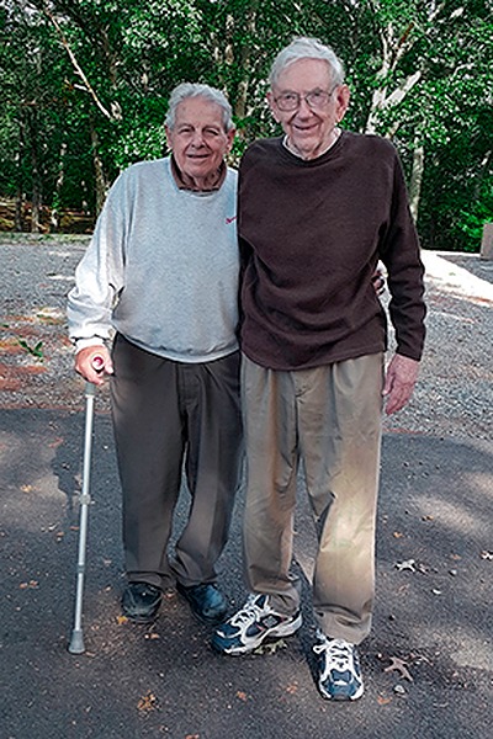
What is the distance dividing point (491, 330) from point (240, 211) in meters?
7.28

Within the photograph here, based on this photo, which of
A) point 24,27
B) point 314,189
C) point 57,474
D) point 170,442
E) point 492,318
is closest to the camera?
point 314,189

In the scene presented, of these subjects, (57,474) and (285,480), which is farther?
(57,474)

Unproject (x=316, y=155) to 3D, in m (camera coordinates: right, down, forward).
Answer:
(0.20, -0.62, 2.52)

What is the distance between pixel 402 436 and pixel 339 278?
3.06 metres

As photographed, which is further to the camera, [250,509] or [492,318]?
[492,318]

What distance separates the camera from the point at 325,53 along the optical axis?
8.20 feet

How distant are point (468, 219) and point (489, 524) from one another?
20011mm

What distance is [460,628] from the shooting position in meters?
3.24

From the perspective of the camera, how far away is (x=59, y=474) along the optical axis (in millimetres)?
4492

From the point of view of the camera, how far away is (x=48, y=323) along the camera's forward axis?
8.40 metres

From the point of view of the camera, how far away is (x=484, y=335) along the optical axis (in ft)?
29.9

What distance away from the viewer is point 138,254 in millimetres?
2783

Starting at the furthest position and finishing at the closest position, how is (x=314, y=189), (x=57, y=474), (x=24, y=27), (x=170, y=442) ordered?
1. (x=24, y=27)
2. (x=57, y=474)
3. (x=170, y=442)
4. (x=314, y=189)

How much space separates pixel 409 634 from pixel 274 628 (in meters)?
0.53

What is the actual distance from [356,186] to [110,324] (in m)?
0.93

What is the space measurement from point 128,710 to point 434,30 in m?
17.4

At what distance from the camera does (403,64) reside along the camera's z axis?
18562 millimetres

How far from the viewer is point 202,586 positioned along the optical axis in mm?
3225

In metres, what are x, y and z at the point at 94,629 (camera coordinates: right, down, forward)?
(-0.54, 0.93, 3.08)

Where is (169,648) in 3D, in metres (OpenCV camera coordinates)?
(-0.27, 0.96, 3.00)

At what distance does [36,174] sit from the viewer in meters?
27.3

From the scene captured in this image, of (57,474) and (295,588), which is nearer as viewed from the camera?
(295,588)
